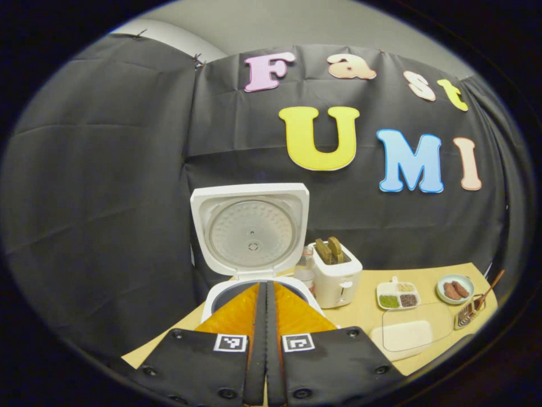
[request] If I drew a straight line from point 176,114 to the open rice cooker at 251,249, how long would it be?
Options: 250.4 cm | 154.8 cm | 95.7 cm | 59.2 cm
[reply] 95.7 cm
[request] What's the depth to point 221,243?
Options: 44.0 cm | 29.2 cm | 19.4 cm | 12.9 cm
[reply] 44.0 cm
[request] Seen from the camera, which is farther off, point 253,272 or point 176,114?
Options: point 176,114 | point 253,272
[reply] point 176,114
